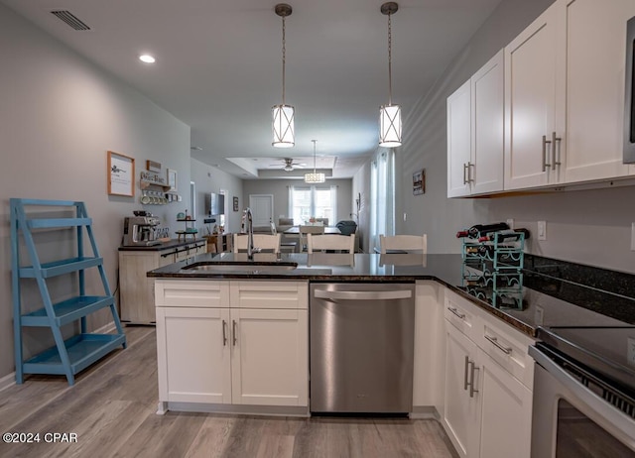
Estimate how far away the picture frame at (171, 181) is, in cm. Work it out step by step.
Endpoints: (172, 169), (172, 191)
Real size ≈ 32.4 cm
Apparent size = 191 − 169 = 22 px
Focal length ≈ 340 px
Depth = focal length × real size / apparent size = 340 × 32.4 / 22 = 500.7 cm
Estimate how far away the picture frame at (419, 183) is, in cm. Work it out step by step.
Endpoints: (418, 170), (419, 195)
Real size ≈ 31.9 cm
Apparent size = √((419 − 418)² + (195 − 170)²) = 25 px
Depth = focal length × real size / apparent size = 340 × 31.9 / 25 = 433.8 cm
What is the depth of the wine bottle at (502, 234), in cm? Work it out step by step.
Endpoints: (478, 238), (530, 234)
Real size ≈ 30.9 cm
Apparent size = √((530 − 478)² + (238 − 234)²) = 52 px
Depth = focal length × real size / apparent size = 340 × 30.9 / 52 = 202.0 cm
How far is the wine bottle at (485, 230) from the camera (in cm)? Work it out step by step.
Endpoints: (456, 237), (506, 223)
Real size ≈ 34.1 cm
Apparent size = √((506 − 456)² + (237 − 223)²) = 52 px
Depth = focal length × real size / apparent size = 340 × 34.1 / 52 = 223.0 cm
